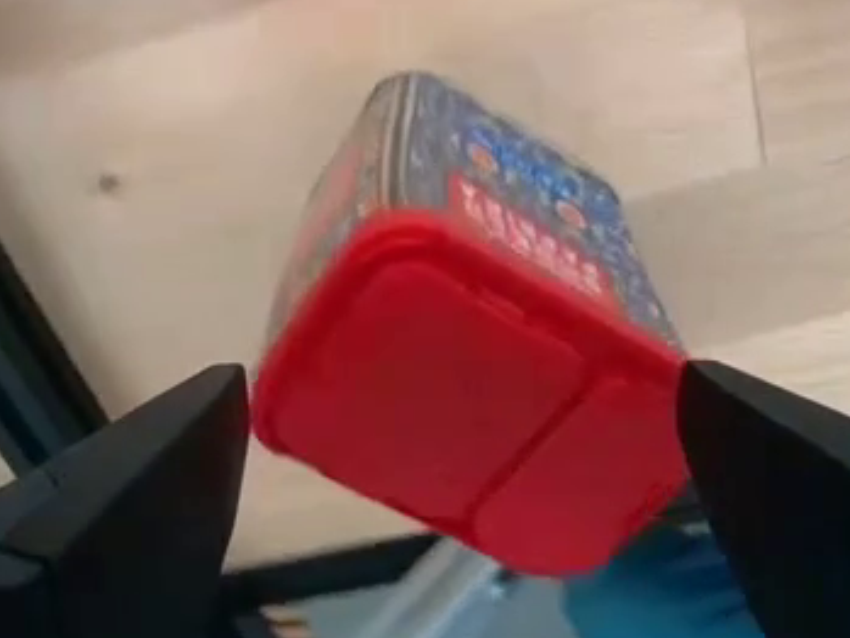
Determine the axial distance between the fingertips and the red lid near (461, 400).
About 0.6 cm.
